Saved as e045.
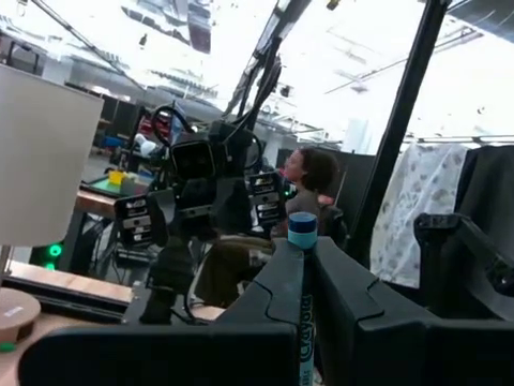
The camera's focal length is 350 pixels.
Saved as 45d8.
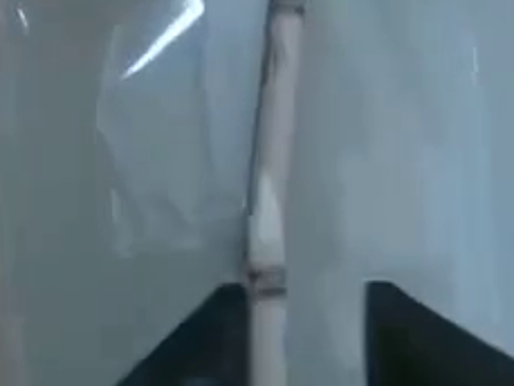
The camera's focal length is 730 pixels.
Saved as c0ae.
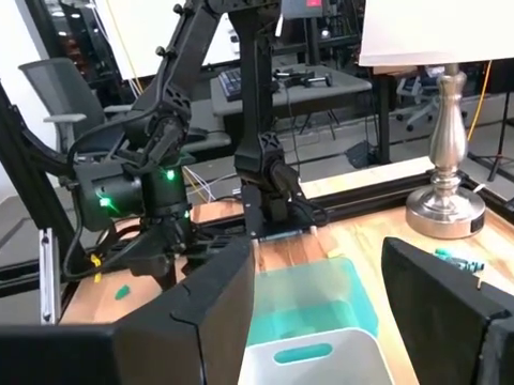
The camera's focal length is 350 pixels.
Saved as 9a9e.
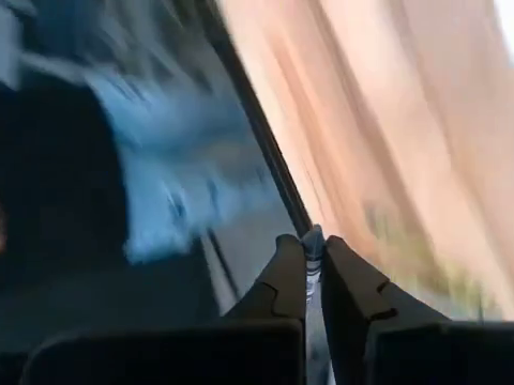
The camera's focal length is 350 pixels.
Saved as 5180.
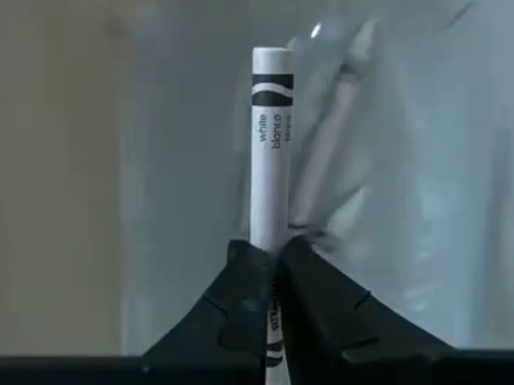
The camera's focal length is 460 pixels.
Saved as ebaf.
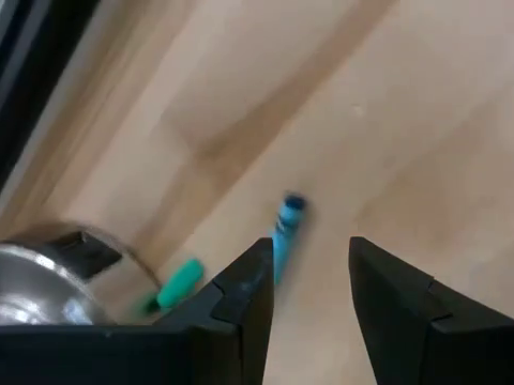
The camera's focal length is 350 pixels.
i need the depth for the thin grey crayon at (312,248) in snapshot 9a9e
0.09 m

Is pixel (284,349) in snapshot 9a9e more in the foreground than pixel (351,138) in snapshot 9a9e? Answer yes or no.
Yes

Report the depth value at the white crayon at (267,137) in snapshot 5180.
0.10 m

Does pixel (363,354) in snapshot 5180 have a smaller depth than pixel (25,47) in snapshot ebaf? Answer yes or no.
Yes

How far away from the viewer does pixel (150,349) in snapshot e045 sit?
0.04 m

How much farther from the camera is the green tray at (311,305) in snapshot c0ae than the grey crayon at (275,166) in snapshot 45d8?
0.29 m

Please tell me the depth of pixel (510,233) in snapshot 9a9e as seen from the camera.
0.19 m

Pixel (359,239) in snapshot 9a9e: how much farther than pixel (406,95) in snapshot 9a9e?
0.05 m

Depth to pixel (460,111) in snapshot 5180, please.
0.17 m

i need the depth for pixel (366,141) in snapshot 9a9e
0.24 m

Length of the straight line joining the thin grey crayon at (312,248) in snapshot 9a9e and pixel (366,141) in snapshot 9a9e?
0.17 m

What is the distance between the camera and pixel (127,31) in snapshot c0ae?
2.89 m

